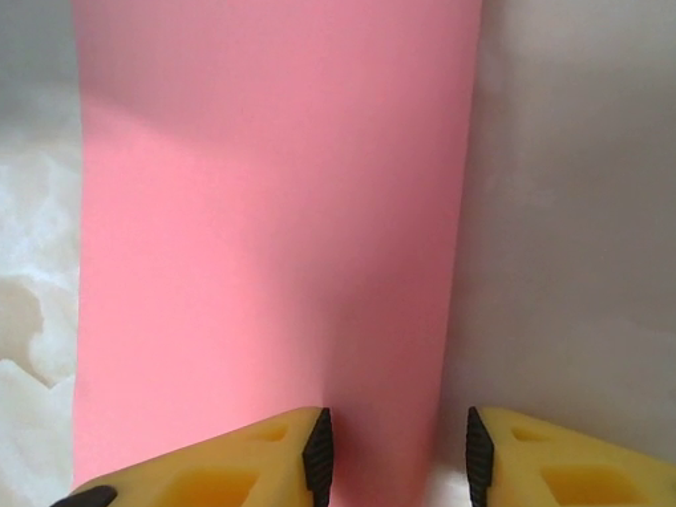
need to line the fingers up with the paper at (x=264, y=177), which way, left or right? For the paper at (x=264, y=177), it's left.
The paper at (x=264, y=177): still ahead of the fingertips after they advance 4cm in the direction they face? No
